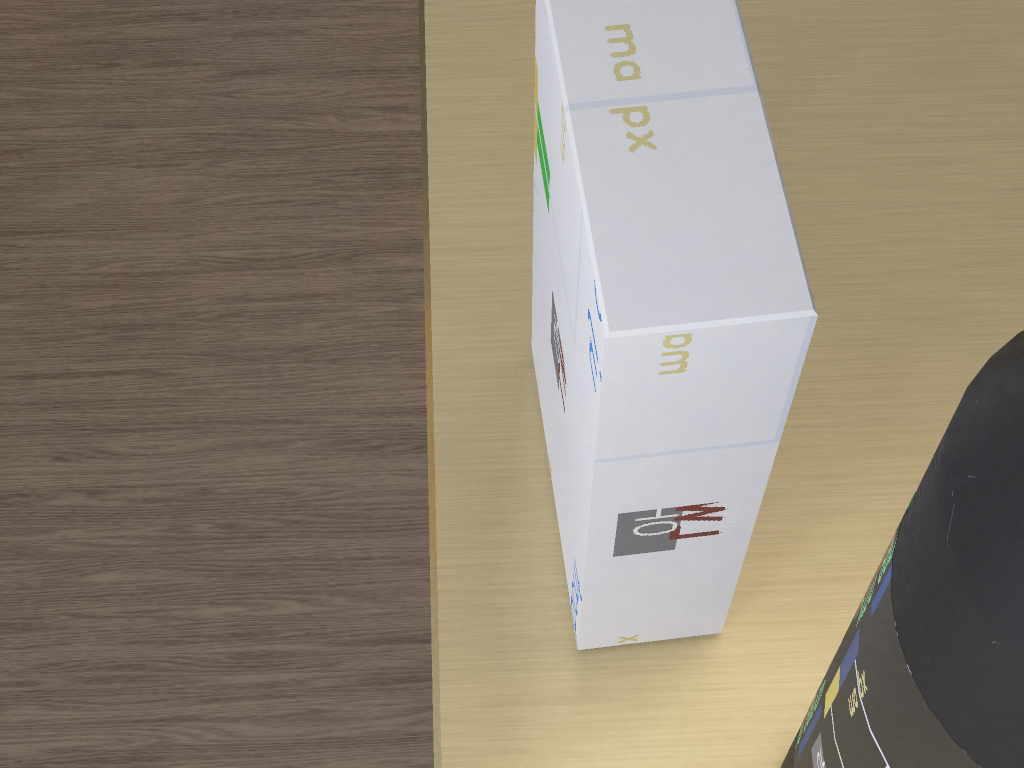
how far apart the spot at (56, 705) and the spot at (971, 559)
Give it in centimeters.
Roughly 115.5cm.

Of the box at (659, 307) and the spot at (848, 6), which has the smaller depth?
That would be the box at (659, 307).

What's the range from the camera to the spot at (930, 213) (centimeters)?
That's 48.7cm.

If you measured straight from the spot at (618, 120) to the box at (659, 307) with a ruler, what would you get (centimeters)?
My estimate is 4.2cm.

